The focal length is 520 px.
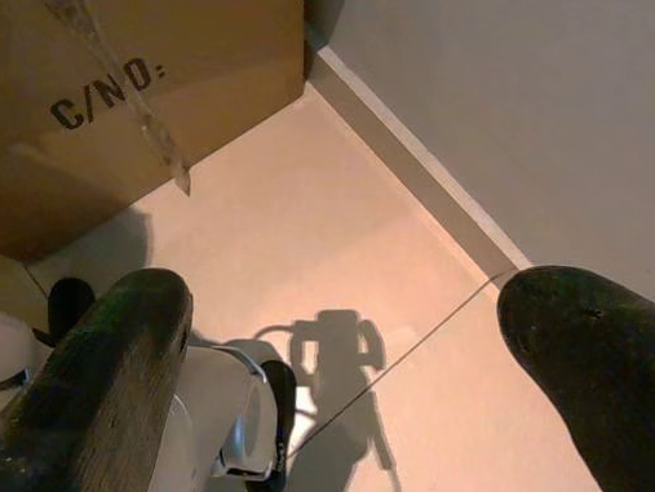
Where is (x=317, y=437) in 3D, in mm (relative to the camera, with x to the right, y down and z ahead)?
(-14, 254, 686)

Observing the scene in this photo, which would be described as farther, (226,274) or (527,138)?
(226,274)

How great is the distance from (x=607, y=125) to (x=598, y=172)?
5.4 centimetres

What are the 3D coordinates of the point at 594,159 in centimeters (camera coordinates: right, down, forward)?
(24.5, -7.9, 48.8)

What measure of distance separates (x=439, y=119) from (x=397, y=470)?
0.45 meters

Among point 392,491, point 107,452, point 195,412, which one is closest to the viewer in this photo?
point 107,452

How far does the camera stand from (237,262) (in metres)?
0.74

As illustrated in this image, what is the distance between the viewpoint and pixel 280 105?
79.6 cm

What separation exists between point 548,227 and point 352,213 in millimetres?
271

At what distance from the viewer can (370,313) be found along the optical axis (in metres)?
0.73

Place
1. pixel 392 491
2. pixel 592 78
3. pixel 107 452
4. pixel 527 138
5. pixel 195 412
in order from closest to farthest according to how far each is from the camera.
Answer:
1. pixel 107 452
2. pixel 195 412
3. pixel 592 78
4. pixel 527 138
5. pixel 392 491

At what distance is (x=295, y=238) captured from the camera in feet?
2.47

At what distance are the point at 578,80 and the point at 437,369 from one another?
1.338 ft

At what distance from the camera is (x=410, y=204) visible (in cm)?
76.8

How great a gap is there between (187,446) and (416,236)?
0.56 metres

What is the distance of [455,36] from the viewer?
53.4cm

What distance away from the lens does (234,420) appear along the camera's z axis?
0.35 metres

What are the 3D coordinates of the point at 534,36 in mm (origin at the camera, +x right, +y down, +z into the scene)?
(177, -180, 460)

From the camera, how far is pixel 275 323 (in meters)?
0.72

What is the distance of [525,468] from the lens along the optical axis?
0.68 m

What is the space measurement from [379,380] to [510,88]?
1.314 feet

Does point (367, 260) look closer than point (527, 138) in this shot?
No

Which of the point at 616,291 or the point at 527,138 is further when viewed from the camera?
the point at 527,138
